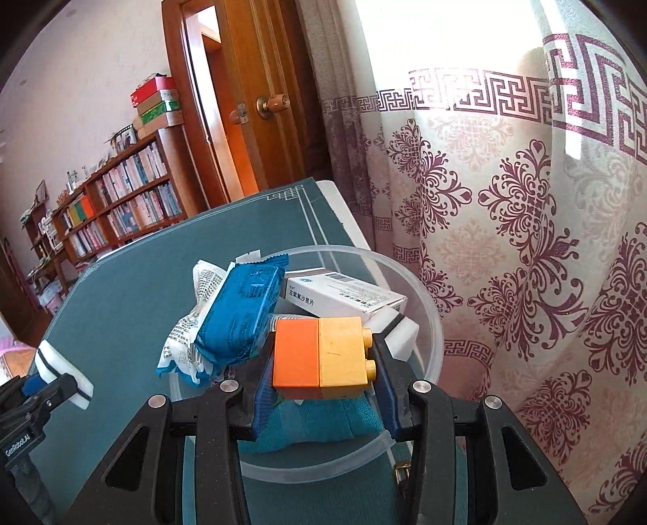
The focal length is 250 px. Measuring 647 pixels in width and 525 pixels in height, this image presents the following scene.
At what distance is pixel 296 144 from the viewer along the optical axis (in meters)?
0.737

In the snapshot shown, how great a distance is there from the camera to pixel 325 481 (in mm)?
119

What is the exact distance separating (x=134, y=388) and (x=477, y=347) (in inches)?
19.83

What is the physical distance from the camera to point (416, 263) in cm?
62.3

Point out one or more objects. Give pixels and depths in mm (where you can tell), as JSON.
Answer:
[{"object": "white medicine box", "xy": [344, 297], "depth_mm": 169}, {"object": "patterned curtain", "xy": [506, 202], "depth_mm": 216}, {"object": "clear bowl", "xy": [423, 299]}, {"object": "blue packet", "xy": [239, 319], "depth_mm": 150}, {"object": "teal cloth", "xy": [324, 422], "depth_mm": 124}]

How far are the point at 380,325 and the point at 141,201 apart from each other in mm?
1647

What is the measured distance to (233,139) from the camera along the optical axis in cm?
152.1

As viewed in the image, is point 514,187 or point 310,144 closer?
point 514,187

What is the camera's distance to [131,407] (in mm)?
174

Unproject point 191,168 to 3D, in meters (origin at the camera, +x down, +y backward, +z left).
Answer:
(-0.617, -1.215, 0.779)

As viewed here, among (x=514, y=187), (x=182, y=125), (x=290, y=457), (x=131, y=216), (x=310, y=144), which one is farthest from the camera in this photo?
(x=131, y=216)

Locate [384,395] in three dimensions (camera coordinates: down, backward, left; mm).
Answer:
(44, -80, -22)

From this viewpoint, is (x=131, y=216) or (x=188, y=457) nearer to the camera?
(x=188, y=457)

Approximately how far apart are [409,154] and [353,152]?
359 mm

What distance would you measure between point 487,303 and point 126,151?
5.618 ft

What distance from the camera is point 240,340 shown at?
0.140 meters

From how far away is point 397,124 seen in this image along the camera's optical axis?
0.436 m

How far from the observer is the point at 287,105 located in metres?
0.540
